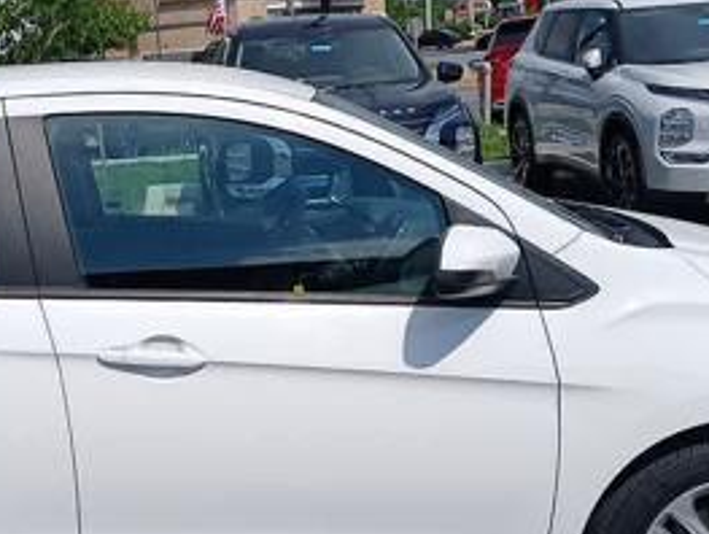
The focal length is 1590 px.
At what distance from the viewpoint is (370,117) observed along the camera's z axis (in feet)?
14.8

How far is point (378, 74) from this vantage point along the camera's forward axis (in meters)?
12.4

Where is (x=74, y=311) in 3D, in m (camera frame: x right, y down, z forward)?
(-0.72, 0.11, 4.05)

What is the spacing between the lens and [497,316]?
4.26 metres

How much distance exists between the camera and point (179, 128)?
4.27 metres

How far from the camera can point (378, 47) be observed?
12.7m

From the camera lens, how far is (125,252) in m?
4.15

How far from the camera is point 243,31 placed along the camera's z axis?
1299cm

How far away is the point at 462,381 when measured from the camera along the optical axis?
421 centimetres

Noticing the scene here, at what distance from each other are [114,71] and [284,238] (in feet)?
2.25

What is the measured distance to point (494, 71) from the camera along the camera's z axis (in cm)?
2208

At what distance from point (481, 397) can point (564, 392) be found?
8.8 inches

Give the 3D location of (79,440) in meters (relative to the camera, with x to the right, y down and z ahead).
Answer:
(-0.70, 0.44, 4.03)

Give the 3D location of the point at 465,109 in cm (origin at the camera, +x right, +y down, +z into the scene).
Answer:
(79, -113, 1168)

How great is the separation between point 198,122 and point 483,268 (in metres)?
0.86
